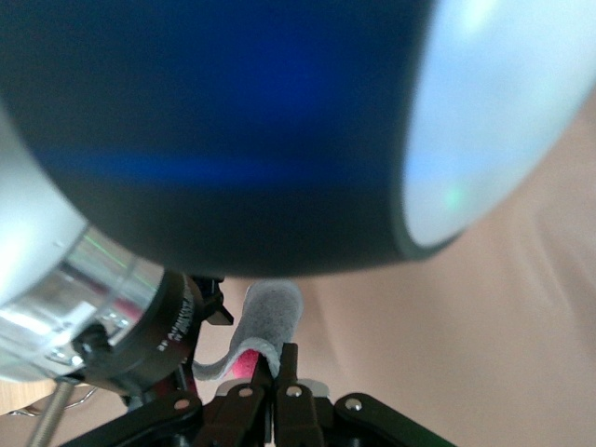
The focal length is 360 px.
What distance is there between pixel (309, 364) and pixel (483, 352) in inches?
About 10.0 in
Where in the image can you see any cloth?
(270, 318)
